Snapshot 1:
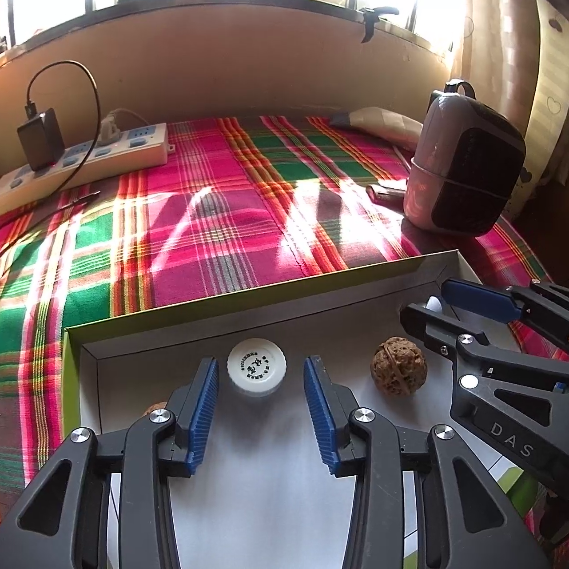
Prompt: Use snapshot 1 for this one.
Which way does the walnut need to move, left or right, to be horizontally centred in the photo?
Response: left

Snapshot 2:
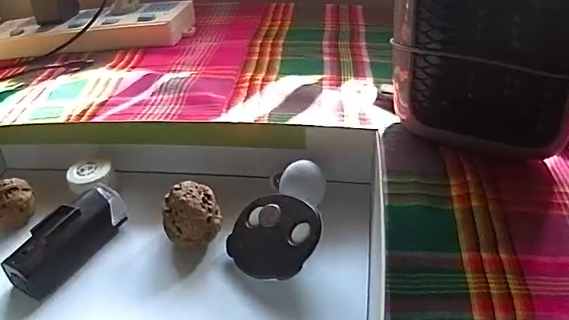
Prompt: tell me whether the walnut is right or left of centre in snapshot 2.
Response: left

